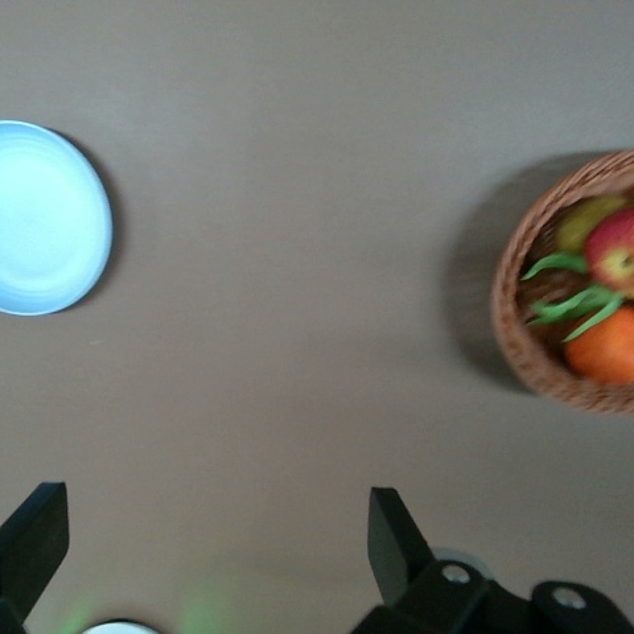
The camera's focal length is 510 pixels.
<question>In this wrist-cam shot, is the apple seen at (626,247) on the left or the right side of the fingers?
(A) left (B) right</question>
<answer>(B) right</answer>
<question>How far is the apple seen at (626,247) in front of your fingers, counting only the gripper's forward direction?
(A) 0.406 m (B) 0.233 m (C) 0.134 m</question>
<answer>(B) 0.233 m</answer>
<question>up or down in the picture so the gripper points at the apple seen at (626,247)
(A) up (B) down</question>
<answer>(A) up</answer>
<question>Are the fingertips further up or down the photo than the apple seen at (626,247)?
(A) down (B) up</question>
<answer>(A) down</answer>
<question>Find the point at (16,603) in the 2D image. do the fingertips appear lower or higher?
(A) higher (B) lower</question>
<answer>(A) higher</answer>
